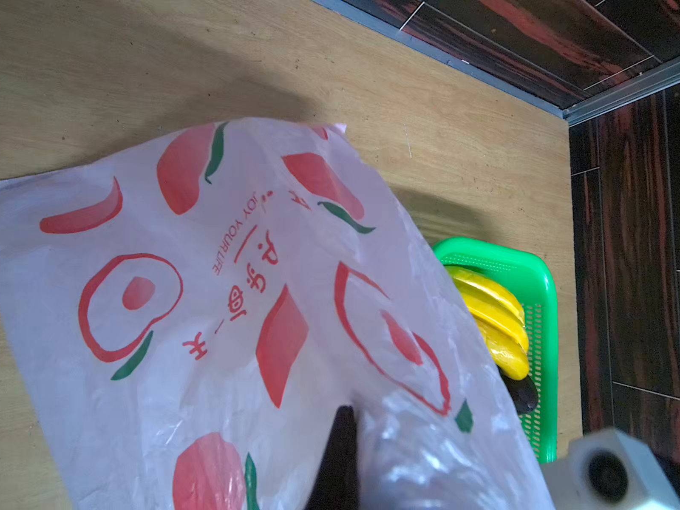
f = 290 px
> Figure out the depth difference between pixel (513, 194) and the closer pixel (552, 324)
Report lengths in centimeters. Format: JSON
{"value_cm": 12.9}
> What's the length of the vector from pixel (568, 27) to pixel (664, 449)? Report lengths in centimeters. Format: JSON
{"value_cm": 74.2}
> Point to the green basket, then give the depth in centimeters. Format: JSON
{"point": [545, 283], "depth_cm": 40.6}
